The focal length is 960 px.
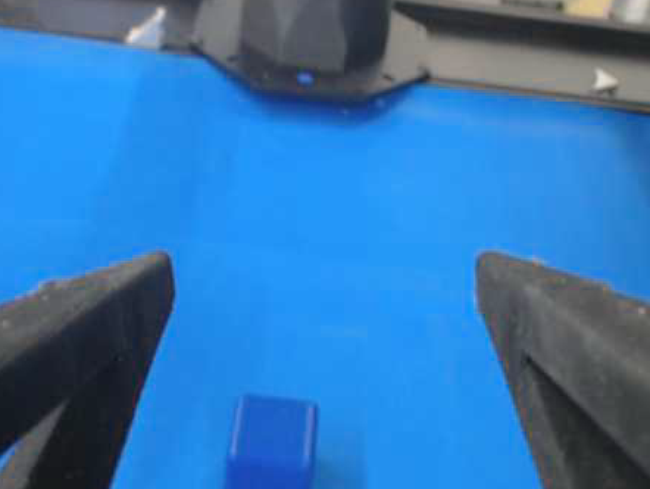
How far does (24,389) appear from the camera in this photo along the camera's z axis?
3.93 inches

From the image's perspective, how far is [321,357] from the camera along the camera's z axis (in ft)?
1.789

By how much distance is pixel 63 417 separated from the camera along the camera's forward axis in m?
0.126

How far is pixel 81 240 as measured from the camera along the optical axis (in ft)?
1.957

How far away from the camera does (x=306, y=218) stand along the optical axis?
64.2cm

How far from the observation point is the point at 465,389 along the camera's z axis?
53.8 centimetres

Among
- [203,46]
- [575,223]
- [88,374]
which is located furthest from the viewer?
[203,46]

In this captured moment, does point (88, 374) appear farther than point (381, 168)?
No

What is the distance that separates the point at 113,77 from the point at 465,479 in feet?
1.420

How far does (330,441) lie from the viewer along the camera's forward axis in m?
0.498

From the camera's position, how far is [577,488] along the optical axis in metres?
0.130

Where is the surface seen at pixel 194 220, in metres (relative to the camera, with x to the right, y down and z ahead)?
(-0.085, -0.016, 0.626)

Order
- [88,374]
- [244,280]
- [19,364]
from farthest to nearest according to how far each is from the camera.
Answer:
[244,280] → [88,374] → [19,364]

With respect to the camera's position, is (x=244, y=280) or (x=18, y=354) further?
(x=244, y=280)

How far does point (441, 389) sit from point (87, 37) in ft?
1.464

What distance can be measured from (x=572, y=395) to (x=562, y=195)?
1.955ft

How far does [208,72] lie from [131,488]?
402 millimetres

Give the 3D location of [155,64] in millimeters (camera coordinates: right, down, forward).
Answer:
(-137, -146, 774)

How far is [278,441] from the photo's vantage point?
1.441ft

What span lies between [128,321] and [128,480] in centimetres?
35.2

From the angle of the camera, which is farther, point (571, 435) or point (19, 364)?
point (571, 435)

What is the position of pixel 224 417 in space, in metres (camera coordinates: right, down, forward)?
(-0.053, 0.090, 0.502)

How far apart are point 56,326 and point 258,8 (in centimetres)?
68.2
